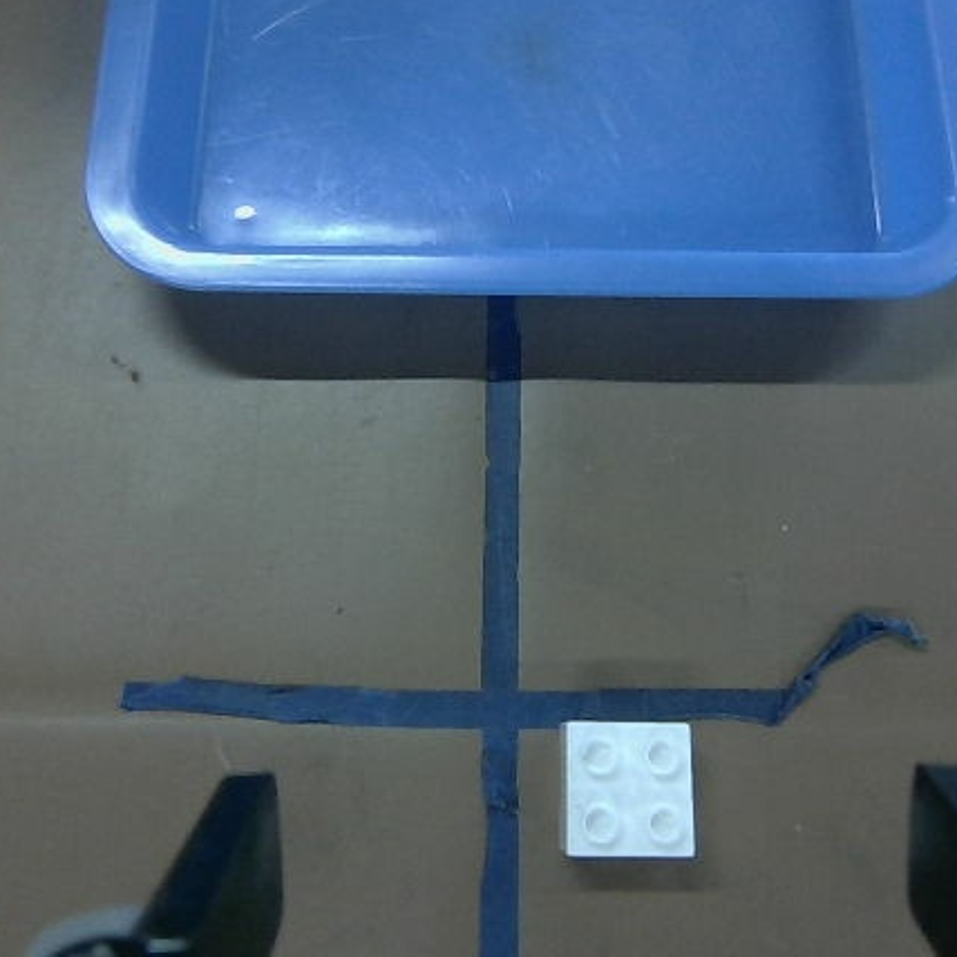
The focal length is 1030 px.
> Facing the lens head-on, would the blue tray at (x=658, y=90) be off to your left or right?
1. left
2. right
1
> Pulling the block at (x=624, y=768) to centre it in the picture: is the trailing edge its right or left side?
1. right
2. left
1
